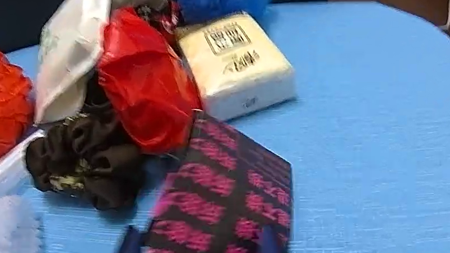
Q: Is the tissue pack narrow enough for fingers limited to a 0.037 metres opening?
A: no
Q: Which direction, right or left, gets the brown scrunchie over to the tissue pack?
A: right
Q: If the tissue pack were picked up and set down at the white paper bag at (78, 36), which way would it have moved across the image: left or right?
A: left
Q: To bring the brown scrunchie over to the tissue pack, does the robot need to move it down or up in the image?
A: up
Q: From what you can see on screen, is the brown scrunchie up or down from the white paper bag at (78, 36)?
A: down
